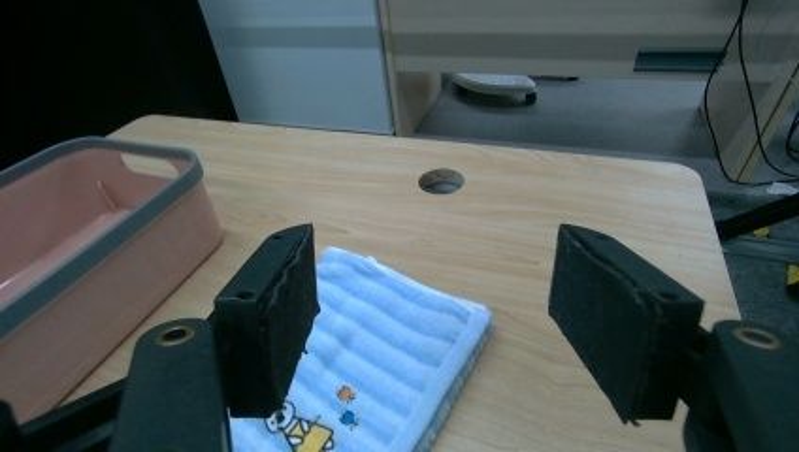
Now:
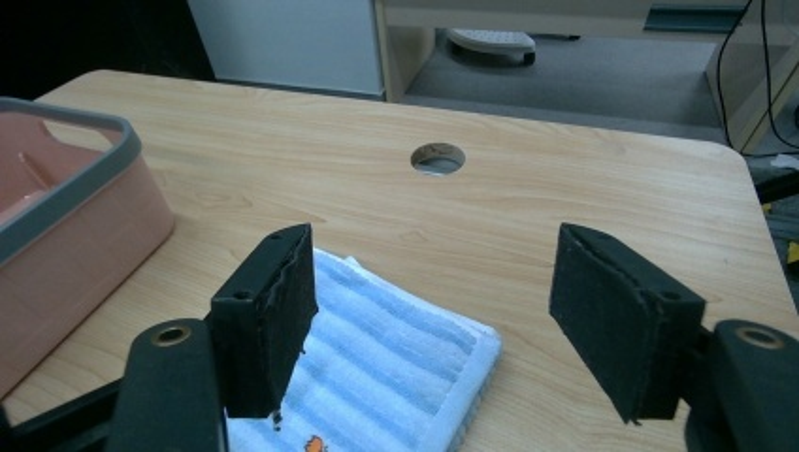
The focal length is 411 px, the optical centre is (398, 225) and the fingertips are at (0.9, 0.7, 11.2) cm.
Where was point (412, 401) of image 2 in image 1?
[420, 358]
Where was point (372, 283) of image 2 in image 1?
[388, 274]
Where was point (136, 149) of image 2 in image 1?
[199, 175]
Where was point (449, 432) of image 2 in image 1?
[449, 378]
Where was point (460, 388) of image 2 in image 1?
[458, 349]
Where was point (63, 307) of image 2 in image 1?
[141, 298]
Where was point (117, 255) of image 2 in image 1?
[181, 258]
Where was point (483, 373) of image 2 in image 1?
[477, 337]
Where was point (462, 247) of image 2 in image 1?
[461, 250]
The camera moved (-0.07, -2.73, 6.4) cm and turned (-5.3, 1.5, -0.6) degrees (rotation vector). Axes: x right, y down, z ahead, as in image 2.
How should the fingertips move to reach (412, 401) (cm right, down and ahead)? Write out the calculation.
Same point in image 1: (420, 358)
Lens distortion: small
Without the rotation = (420, 358) rotated by (5.3, -1.5, 0.6) degrees = (408, 317)
Parallax in y = 317 - 401 = -84 px
Pixels from centre = 317 - 225 = 92 px
Depth = (focal length × move down - pixels from centre × move ahead) / parallax = (411 × (-2.73) - 92 × 6.4) / (-84) = (-1122.03 - 588.8) / (-84) = -1710.83 / (-84) = 20.4 cm
Right of the camera = (x - centre x) × depth / focal length = (412 - 398) × 20.4 / 411 = 0.7 cm
Down from the camera = (y - centre y) × depth / focal length = (401 - 225) × 20.4 / 411 = 8.7 cm
From the fingertips = (right, down, depth) - fingertips = (0.7, 8.7, 20.4) - (0.9, 0.7, 11.2) = (-0.2, 8.0, 9.2) cm
Would the fingertips close on that exact spot? no
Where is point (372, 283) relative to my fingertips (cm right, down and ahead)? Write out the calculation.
Same point in image 1: (388, 274)
Lens distortion: small
Without the rotation = (388, 274) rotated by (5.3, -1.5, 0.6) degrees = (377, 236)
Parallax in y = 236 - 283 = -47 px
Pixels from centre = 236 - 225 = 11 px
Depth = (focal length × move down - pixels from centre × move ahead) / parallax = (411 × (-2.73) - 11 × 6.4) / (-47) = (-1122.03 - 70.4) / (-47) = -1192.43 / (-47) = 25.4 cm
Right of the camera = (x - centre x) × depth / focal length = (372 - 398) × 25.4 / 411 = -1.6 cm
Down from the camera = (y - centre y) × depth / focal length = (283 - 225) × 25.4 / 411 = 3.6 cm
From the fingertips = (right, down, depth) - fingertips = (-1.6, 3.6, 25.4) - (0.9, 0.7, 11.2) = (-2.5, 2.9, 14.2) cm
Would the fingertips close on that exact spot? no
